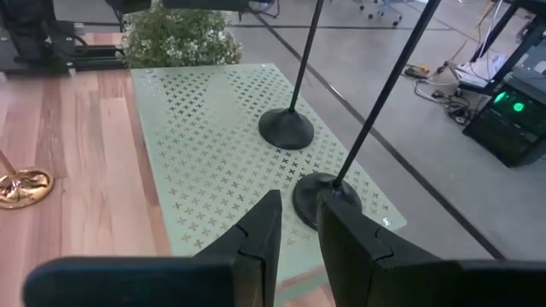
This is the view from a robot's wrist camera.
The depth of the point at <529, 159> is 6.9 ft.
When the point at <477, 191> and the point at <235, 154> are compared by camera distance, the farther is the point at <477, 191>.
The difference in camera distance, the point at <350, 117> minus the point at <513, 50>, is -2.9 ft.
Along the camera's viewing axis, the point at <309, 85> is 7.8 ft out.
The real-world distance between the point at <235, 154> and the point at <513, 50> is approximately 13.2 ft.
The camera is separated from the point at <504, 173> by 6.7 ft.
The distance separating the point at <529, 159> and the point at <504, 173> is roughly 0.9 ft.
